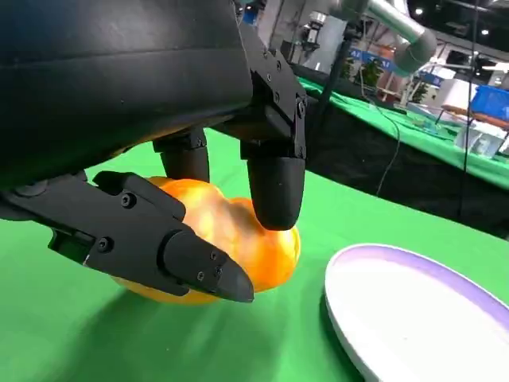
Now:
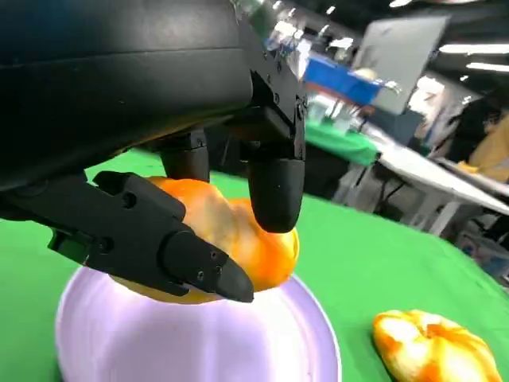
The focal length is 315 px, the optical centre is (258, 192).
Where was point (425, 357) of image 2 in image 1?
out of view
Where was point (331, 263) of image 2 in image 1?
out of view
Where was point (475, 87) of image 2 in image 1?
out of view
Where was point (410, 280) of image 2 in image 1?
out of view
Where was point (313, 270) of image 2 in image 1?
out of view
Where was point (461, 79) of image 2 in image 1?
out of view
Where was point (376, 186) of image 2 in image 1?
out of view
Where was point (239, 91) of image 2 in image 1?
on the gripper
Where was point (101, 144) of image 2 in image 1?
on the gripper
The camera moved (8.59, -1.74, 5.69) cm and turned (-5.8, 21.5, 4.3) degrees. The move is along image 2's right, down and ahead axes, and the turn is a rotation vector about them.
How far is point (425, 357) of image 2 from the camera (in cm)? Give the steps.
Same point in image 1: out of view, so can't triangulate
Depth by eye ≈ 25.0 cm
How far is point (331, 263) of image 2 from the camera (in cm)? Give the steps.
Same point in image 1: out of view, so can't triangulate
Depth by eye ≈ 40.1 cm
